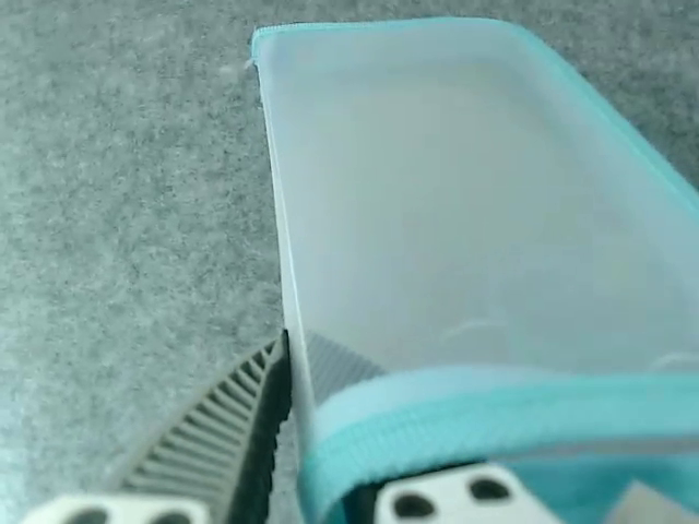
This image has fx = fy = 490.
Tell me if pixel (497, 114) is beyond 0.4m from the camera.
no
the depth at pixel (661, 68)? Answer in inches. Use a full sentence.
In this image, the depth of pixel (661, 68) is roughly 7.8in.
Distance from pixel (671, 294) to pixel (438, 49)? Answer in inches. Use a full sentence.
Taking depth into account, pixel (438, 49) and pixel (671, 294) are 5.0in apart.
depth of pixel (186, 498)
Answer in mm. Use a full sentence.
Looking through the camera, pixel (186, 498) is about 75mm away.
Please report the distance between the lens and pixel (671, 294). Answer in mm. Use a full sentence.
The distance from the camera to pixel (671, 294) is 169mm.
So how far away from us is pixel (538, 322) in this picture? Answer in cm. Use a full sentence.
Pixel (538, 322) sits 15.9cm from the camera.
